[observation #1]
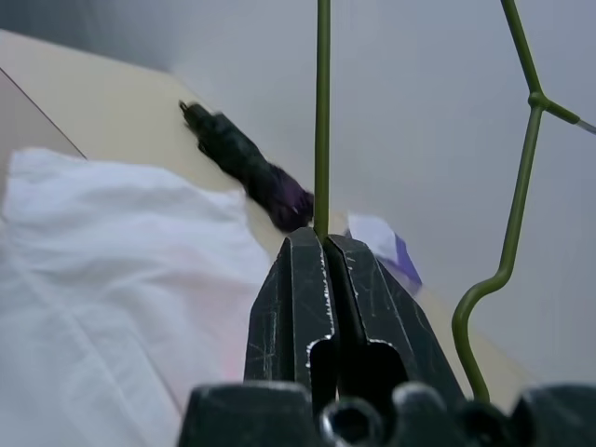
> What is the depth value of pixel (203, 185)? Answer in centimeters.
51 centimetres
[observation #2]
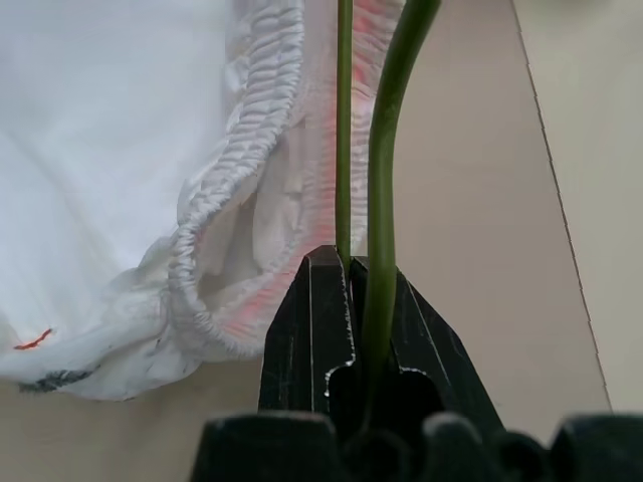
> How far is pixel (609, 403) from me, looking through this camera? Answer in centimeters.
21 centimetres
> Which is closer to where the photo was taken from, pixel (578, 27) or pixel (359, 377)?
pixel (359, 377)
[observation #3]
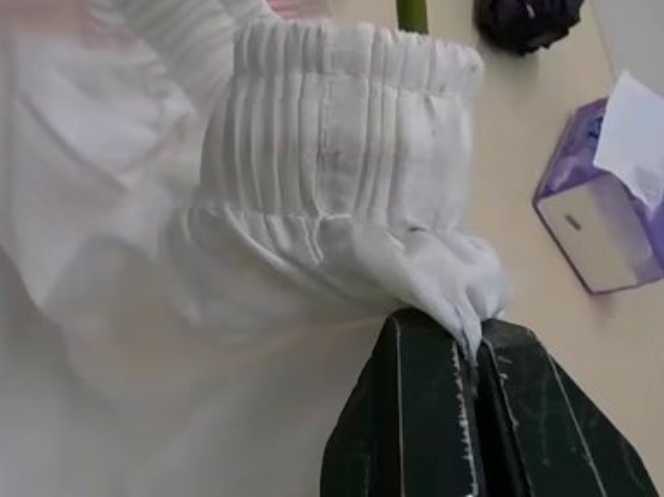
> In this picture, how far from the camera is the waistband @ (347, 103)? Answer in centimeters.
9 centimetres
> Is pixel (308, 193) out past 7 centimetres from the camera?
yes
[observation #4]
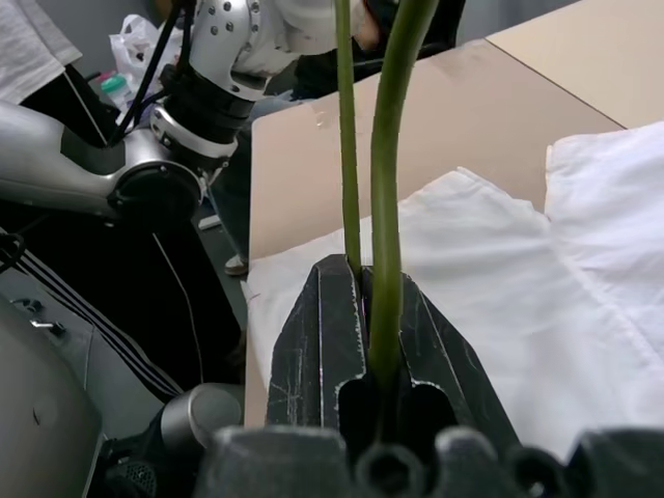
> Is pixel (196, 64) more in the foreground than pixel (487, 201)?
yes
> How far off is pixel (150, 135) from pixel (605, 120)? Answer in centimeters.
42 centimetres
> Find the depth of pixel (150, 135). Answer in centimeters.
31 centimetres
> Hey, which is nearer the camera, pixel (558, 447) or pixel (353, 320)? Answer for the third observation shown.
pixel (558, 447)
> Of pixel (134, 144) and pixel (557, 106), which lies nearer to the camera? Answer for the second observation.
pixel (134, 144)
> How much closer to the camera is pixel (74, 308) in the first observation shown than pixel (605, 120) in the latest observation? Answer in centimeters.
15 centimetres
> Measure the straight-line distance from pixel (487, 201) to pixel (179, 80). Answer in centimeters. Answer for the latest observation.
27 centimetres
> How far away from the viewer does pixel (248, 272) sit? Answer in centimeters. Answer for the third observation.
10 centimetres
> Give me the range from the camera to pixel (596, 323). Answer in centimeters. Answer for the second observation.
21 centimetres
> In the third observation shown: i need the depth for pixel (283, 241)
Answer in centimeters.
9 centimetres
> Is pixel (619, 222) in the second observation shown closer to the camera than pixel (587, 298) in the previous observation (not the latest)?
yes
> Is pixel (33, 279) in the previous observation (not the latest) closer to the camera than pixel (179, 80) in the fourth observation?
yes
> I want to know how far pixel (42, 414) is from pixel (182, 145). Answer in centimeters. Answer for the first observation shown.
45 centimetres
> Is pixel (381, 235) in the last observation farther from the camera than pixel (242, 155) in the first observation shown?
no
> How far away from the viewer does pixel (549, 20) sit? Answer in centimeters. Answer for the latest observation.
60 centimetres
